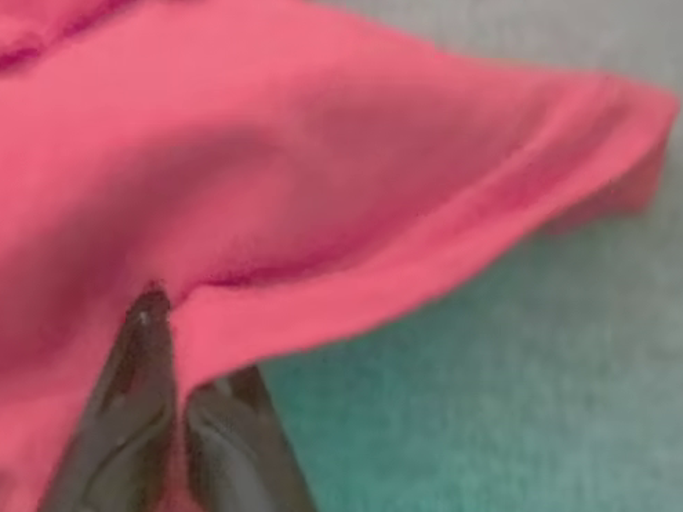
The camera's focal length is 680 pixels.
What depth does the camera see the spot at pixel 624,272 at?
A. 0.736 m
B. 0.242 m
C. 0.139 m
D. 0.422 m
C. 0.139 m
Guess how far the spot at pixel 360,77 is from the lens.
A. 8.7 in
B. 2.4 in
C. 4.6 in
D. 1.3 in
C. 4.6 in
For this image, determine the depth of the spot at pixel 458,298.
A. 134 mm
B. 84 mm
A. 134 mm
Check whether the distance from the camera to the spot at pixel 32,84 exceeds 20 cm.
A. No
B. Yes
A. No
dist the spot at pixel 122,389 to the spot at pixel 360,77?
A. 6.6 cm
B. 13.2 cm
A. 6.6 cm
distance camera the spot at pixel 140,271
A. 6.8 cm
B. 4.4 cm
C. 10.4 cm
C. 10.4 cm
